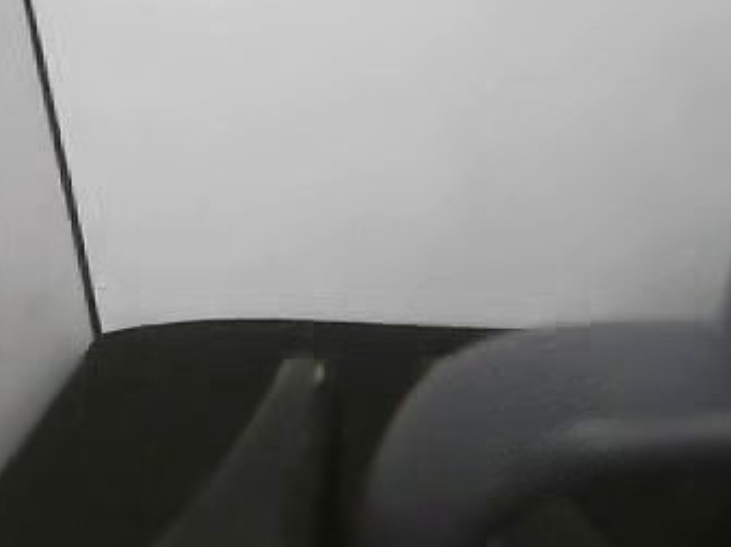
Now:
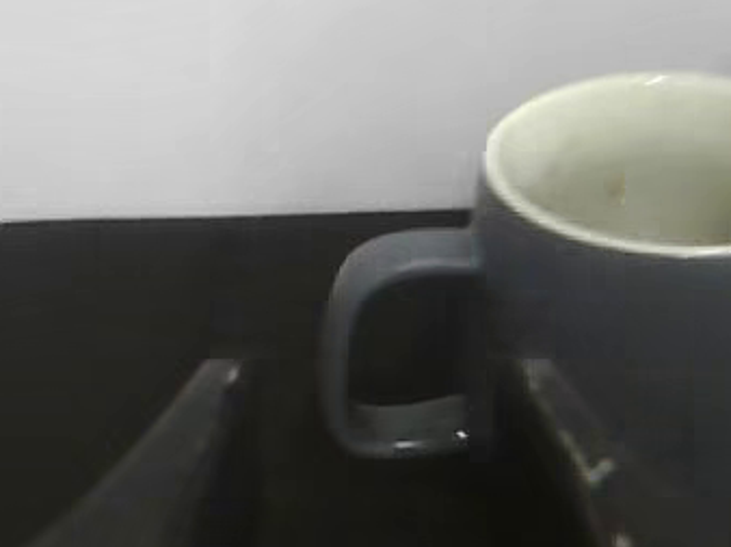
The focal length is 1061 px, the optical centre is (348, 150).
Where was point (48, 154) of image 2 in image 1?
[286, 261]
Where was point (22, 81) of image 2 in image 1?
[269, 190]
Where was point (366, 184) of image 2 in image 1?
[599, 309]
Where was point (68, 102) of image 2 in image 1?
[309, 213]
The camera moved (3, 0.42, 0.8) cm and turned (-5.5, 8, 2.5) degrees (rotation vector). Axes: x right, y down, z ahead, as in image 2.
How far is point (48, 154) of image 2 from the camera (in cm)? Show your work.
Match in image 1: (286, 261)
Lens distortion: small
Corrected for the turn = (286, 261) rotated by (5.5, -8, -2.5) degrees = (139, 166)
Parallax in x = 139 - 48 = 91 px
Pixels from centre = 139 - 348 = -209 px
Depth = (focal length * move right - pixels from centre * move ahead) / parallax = (1061 * 3 - (-209) * 0.8) / 91 = (3183 - (-167.2)) / 91 = 3350.2 / 91 = 36.8 cm
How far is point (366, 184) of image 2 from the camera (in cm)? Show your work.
Match in image 1: (599, 309)
Lens distortion: small
Corrected for the turn = (599, 309) rotated by (5.5, -8, -2.5) degrees = (449, 196)
Parallax in x = 449 - 366 = 83 px
Pixels from centre = 449 - 348 = 101 px
Depth = (focal length * move right - pixels from centre * move ahead) / parallax = (1061 * 3 - 101 * 0.8) / 83 = (3183 - 80.8) / 83 = 3102.2 / 83 = 37.4 cm
